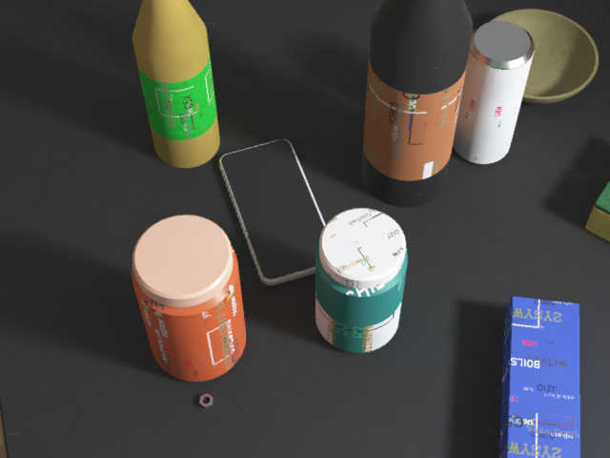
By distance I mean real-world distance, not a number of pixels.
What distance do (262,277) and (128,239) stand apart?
0.411ft

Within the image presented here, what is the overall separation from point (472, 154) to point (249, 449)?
33.0cm

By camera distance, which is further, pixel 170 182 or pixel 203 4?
pixel 203 4

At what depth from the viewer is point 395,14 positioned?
74.6 centimetres

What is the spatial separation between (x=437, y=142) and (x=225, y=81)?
248 mm

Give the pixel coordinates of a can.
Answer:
(492,91)

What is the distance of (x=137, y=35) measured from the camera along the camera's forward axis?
32.31 inches

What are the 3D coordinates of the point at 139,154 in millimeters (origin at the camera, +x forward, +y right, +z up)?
(944, -151, 68)

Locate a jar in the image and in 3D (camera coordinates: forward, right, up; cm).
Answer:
(359,280), at (73.7, 3.9, -3.6)

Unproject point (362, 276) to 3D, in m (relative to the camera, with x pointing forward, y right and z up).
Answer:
(0.737, 0.041, -0.034)

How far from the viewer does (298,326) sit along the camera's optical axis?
0.84m

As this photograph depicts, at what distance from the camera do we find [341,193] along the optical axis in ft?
3.01

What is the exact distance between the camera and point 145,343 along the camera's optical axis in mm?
838

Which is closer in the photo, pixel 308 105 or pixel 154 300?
pixel 154 300

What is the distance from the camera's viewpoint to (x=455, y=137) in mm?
929

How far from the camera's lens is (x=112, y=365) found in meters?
0.83

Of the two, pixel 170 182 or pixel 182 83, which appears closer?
pixel 182 83

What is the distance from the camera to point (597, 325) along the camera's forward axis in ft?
2.77

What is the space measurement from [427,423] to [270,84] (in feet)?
1.21
